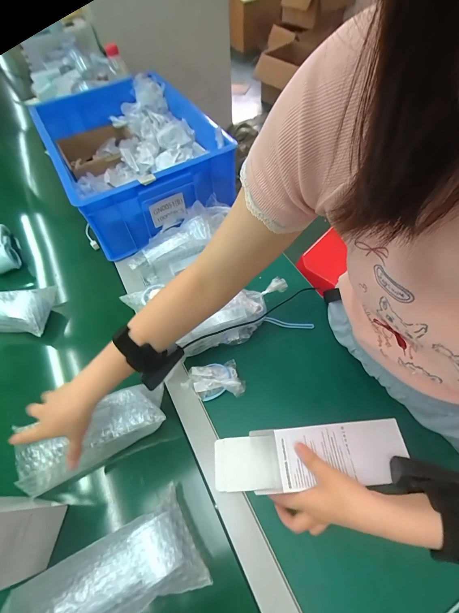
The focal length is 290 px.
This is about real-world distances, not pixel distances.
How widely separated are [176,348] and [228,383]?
0.362 ft

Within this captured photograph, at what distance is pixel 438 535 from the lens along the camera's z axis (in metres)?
0.265

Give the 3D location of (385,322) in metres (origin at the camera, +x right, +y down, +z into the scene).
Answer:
(0.136, 0.014, 0.252)

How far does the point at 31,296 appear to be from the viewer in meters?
0.537

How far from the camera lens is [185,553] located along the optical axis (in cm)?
34.5

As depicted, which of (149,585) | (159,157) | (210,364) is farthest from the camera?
(159,157)

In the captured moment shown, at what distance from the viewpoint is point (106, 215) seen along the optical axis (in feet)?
1.811

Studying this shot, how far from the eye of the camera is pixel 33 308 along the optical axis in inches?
20.78

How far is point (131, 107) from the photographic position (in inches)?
31.16

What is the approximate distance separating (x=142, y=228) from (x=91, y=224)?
104 mm

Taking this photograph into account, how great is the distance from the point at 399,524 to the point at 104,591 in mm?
317

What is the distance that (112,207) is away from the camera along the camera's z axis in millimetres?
545

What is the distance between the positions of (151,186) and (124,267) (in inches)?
7.67

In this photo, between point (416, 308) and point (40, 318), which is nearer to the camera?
point (416, 308)

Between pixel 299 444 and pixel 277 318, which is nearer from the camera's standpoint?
pixel 299 444

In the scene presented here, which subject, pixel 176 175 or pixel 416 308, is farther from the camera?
pixel 176 175

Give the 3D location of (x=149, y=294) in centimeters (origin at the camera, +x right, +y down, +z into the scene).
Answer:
(-14.4, -2.2, 51.9)

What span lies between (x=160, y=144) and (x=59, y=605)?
0.817 meters

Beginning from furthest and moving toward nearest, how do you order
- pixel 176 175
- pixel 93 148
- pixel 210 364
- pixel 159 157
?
pixel 93 148 → pixel 159 157 → pixel 176 175 → pixel 210 364

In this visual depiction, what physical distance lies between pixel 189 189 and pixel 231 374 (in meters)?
0.389

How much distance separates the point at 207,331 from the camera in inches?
19.41

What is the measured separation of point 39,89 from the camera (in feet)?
2.787

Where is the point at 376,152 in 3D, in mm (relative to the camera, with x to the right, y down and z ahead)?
(72, -75, 141)
